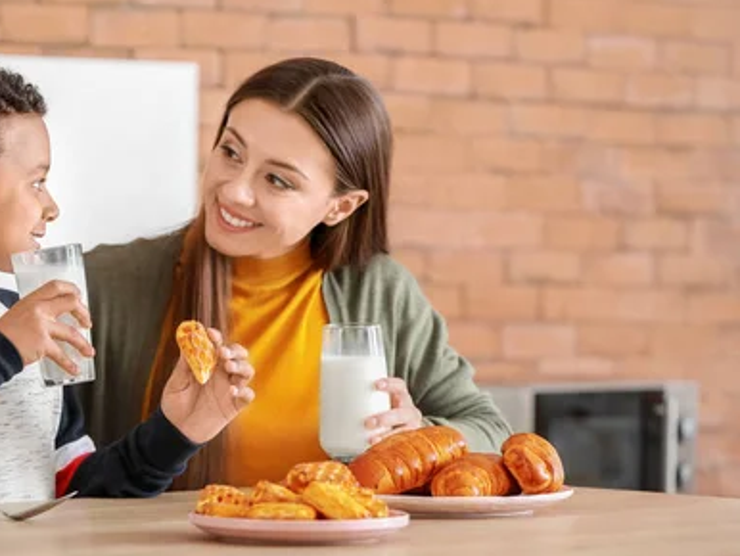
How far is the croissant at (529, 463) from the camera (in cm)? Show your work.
Edges: (502, 462), (562, 463)
True span ≈ 5.8 cm
Span in pixels = √((562 − 502)² + (463 − 462)²) = 60 px
Focal length ≈ 2410 px
Depth = focal length × true span / span in pixels = 2410 × 5.8 / 60 = 233.0 cm
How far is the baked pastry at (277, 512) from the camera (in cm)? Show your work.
Edges: (247, 512), (316, 511)
True span ≈ 5.8 cm
Span in pixels = √((316 − 247)² + (512 − 511)²) = 69 px
Depth = focal length × true span / span in pixels = 2410 × 5.8 / 69 = 202.6 cm
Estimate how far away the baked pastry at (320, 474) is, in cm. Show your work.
Edges: (282, 481), (354, 476)
True span ≈ 6.4 cm
Span in pixels = √((354 − 282)² + (481 − 476)²) = 72 px
Depth = focal length × true span / span in pixels = 2410 × 6.4 / 72 = 214.2 cm
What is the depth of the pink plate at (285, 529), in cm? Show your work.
Edges: (193, 525), (409, 523)
True span ≈ 18.1 cm
Span in pixels = √((409 − 193)² + (525 − 523)²) = 216 px
Depth = focal length × true span / span in pixels = 2410 × 18.1 / 216 = 201.9 cm
